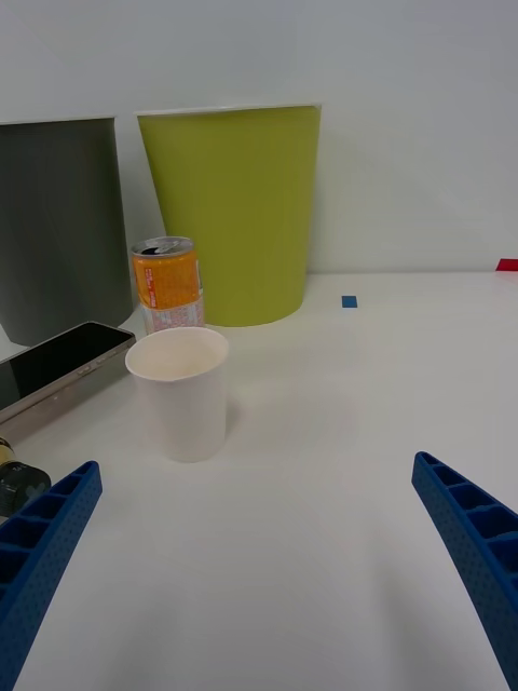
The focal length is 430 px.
[INFO] camera-to-white paper cup distance (m): 0.268
[INFO] the white paper cup breadth (m): 0.059
[INFO] Euclidean distance the white paper cup @ (182,387) to the black smartphone @ (24,380) (m): 0.165
